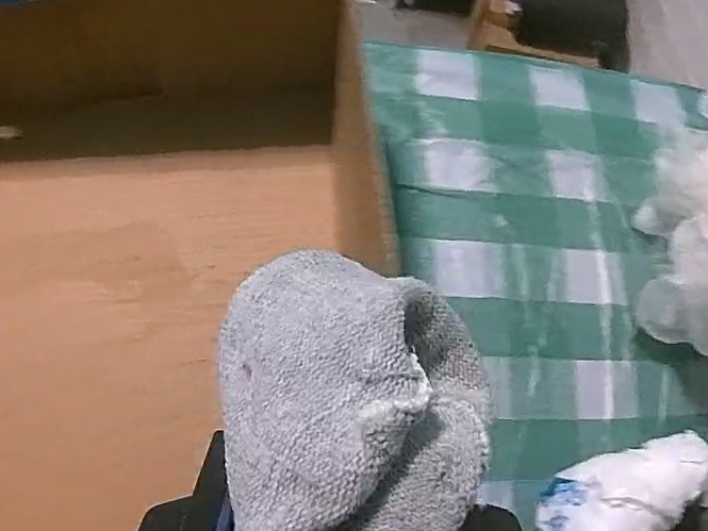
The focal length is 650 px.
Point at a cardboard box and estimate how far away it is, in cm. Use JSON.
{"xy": [53, 162], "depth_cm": 33.0}
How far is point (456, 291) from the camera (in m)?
0.320
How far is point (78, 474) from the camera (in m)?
0.277
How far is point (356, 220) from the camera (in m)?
0.263
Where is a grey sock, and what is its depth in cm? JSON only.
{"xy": [356, 393], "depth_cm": 8.6}
